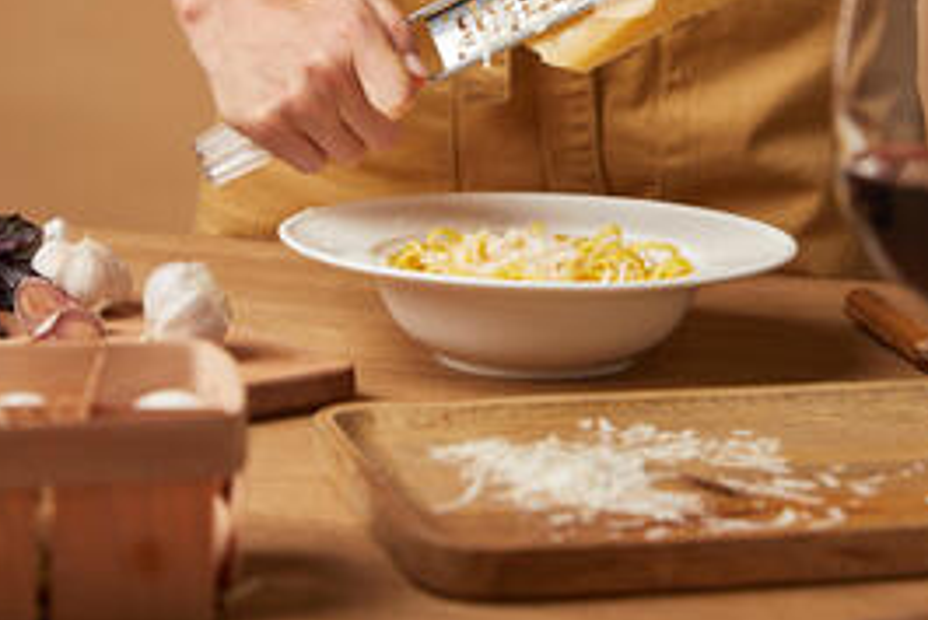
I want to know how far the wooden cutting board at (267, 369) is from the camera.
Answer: 1.54 m
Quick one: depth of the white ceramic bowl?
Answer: 1.57 m
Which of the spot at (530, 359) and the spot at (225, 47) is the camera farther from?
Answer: The spot at (225, 47)
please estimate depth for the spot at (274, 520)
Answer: 1.40 m
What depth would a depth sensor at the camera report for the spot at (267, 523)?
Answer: 1.40 m
